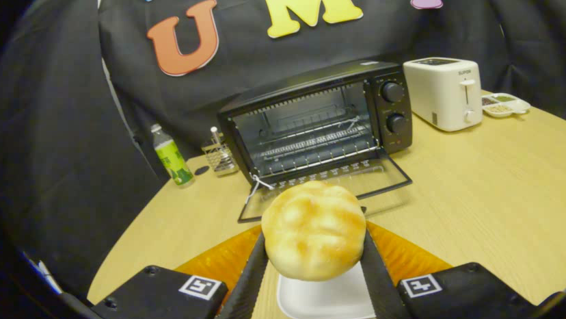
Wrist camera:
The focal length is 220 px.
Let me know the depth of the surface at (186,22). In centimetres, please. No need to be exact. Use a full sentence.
In camera coordinates, the surface at (186,22) has a depth of 63 cm.
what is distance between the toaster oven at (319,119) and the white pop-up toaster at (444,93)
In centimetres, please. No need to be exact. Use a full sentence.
A straight line from the toaster oven at (319,119) to the white pop-up toaster at (444,93) would be 33 cm long.
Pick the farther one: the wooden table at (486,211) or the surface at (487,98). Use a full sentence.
Of the wooden table at (486,211) and the surface at (487,98), the more remote from the camera is the surface at (487,98).
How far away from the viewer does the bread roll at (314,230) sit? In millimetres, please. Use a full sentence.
The bread roll at (314,230) sits 113 mm from the camera.
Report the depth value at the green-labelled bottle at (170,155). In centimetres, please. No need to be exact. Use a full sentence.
Measured from the camera, the green-labelled bottle at (170,155) is 54 cm away.
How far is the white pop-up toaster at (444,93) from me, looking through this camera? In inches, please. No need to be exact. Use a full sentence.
From the viewpoint of this photo, the white pop-up toaster at (444,93) is 13 in away.
